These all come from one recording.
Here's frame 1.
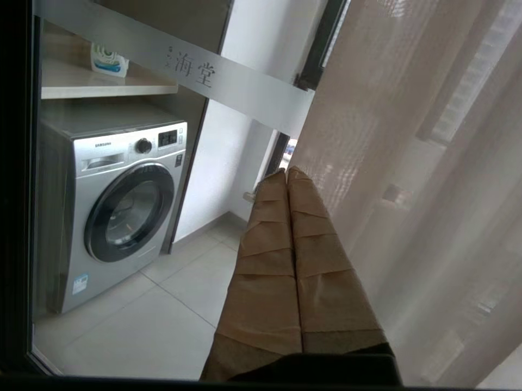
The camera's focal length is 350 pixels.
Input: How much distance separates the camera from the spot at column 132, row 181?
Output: 4.2 feet.
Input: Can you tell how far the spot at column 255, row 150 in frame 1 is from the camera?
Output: 6.6 feet.
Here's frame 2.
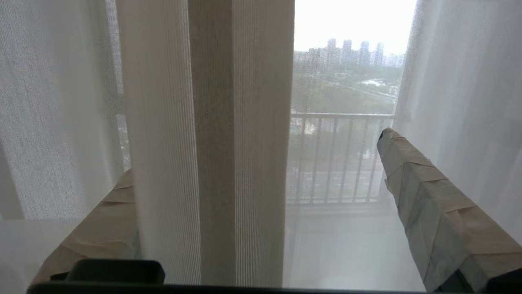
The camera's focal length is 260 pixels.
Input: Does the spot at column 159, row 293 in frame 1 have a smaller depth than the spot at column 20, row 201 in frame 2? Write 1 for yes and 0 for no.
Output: 0
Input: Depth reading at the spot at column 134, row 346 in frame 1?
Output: 4.4 feet.
